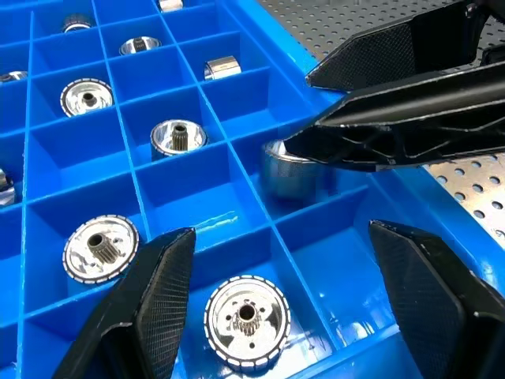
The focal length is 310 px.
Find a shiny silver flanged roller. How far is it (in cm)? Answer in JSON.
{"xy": [248, 315], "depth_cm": 13.5}
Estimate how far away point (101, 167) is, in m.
0.21
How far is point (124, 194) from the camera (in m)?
0.17
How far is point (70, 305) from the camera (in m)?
0.12
